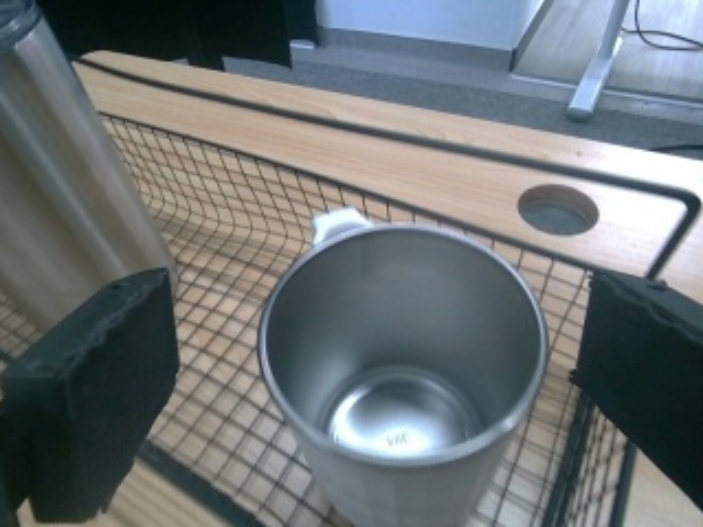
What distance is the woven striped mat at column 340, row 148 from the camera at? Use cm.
There isn't a woven striped mat in this view.
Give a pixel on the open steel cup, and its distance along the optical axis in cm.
column 405, row 356, 21.9 cm
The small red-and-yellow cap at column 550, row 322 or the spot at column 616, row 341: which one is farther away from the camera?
I can't spot any small red-and-yellow cap.
